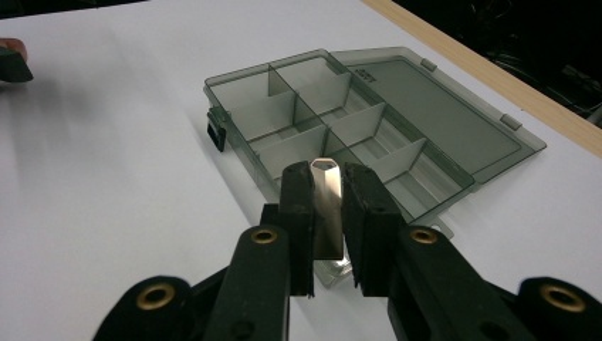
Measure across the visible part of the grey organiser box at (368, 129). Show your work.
Real size ≈ 30.1 cm
Opposite edges: (212, 105), (530, 155)
Size in the image = √((530 − 212)² + (155 − 105)²) = 322 px
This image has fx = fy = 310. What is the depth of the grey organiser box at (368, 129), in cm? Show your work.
Distance from the camera = focal length × real size / size in the image = 310 × 30.1 / 322 = 29.0 cm
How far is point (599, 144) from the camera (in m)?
0.340
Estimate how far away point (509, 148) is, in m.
0.300
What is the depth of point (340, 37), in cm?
42.0
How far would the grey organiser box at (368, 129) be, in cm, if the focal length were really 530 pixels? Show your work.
Distance from the camera = focal length × real size / size in the image = 530 × 30.1 / 322 = 49.5 cm
